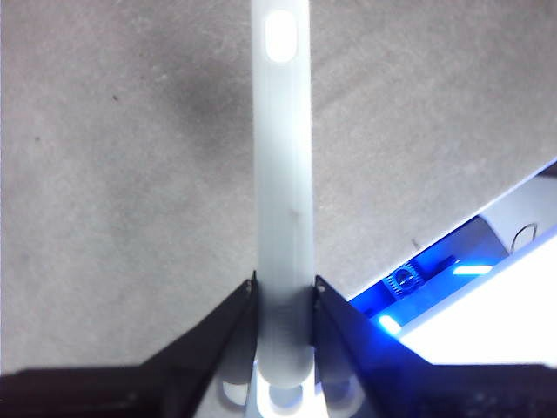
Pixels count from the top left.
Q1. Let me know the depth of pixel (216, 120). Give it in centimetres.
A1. 33.6 centimetres

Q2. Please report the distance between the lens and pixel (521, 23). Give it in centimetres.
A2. 34.6 centimetres

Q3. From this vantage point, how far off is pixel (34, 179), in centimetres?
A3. 33.0 centimetres

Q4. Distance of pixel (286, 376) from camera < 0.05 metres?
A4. no

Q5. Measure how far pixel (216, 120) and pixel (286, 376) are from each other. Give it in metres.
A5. 0.260 metres

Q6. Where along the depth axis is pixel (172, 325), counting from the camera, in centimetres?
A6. 32.4 centimetres

